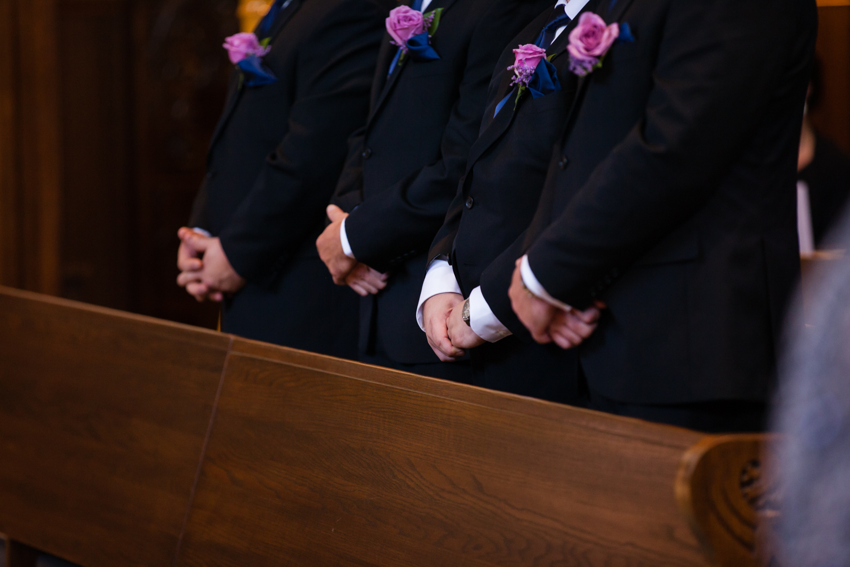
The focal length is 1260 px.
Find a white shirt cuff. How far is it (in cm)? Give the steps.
Pixel: (436, 286)
Edges: (416, 321), (448, 263)
Apparent size = √((448 − 416)² + (321 − 263)²) = 66 px
Physical size ≈ 10.5 cm
Depth = focal length × physical size ÷ apparent size = 1260 × 10.5 ÷ 66 = 200.5 cm
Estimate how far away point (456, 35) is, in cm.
207.9
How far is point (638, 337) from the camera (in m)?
1.65
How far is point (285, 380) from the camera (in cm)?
194.5
